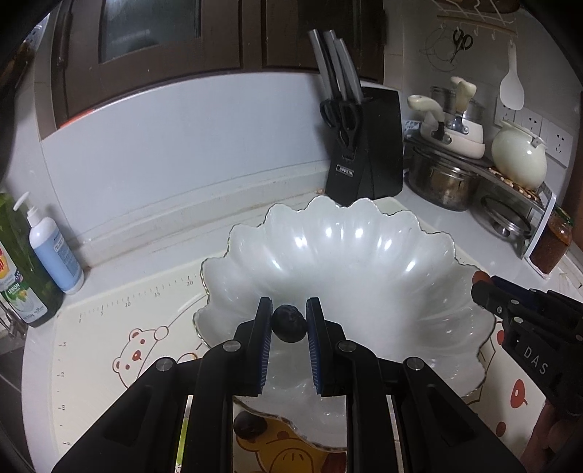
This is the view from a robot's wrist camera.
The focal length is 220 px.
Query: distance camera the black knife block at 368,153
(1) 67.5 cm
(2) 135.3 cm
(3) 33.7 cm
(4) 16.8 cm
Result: (3)
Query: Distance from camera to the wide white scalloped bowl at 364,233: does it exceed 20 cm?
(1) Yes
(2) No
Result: (1)
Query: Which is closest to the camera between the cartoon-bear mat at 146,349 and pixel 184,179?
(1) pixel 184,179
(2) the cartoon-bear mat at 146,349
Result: (2)
